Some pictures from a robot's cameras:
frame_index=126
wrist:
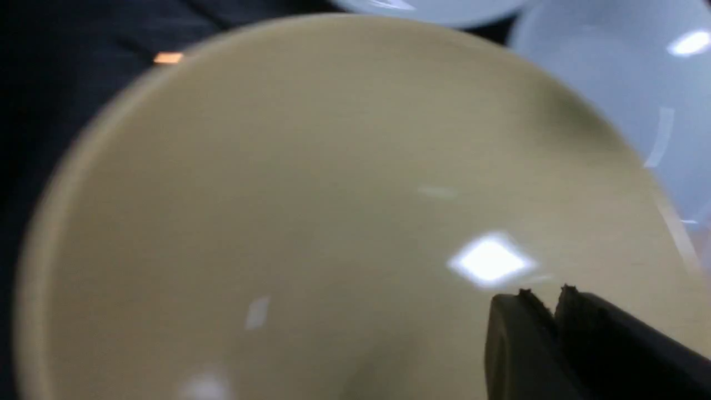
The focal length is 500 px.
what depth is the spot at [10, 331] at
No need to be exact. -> Approx. 21 cm.
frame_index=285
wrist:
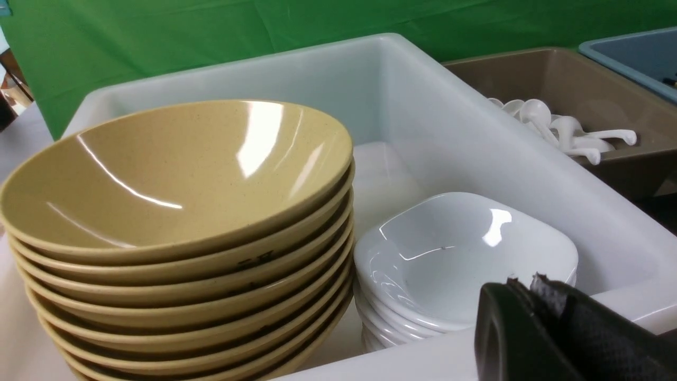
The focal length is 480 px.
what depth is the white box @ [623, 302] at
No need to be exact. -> Approx. 23 cm.
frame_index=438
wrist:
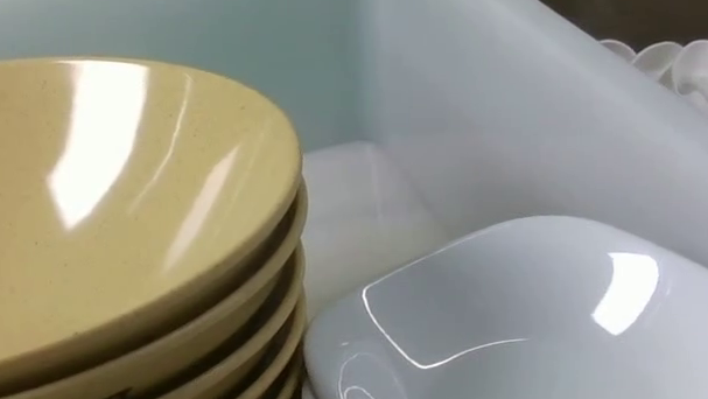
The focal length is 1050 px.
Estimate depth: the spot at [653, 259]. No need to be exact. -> Approx. 34 cm.
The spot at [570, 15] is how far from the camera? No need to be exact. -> Approx. 71 cm.
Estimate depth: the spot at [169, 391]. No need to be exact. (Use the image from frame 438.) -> Approx. 26 cm.
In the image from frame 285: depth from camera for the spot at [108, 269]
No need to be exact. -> Approx. 23 cm.
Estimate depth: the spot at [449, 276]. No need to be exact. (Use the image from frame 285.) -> Approx. 31 cm.
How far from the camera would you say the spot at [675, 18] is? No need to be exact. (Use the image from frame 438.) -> Approx. 73 cm.
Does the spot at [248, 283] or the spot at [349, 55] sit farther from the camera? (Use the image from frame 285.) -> The spot at [349, 55].
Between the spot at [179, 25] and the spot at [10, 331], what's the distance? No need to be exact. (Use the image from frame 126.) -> Approx. 15 cm.
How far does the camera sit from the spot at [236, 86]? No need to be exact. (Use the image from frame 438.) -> Approx. 37 cm.
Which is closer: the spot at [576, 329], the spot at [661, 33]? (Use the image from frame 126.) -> The spot at [576, 329].
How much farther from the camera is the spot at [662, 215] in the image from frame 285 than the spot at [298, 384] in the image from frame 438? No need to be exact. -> 20 cm.
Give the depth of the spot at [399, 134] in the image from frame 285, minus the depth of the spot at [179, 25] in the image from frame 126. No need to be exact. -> 42 cm.
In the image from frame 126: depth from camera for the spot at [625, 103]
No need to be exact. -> Approx. 29 cm.
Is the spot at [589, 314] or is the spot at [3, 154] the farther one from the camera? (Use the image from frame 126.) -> The spot at [3, 154].
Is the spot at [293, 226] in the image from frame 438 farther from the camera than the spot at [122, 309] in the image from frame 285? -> Yes.
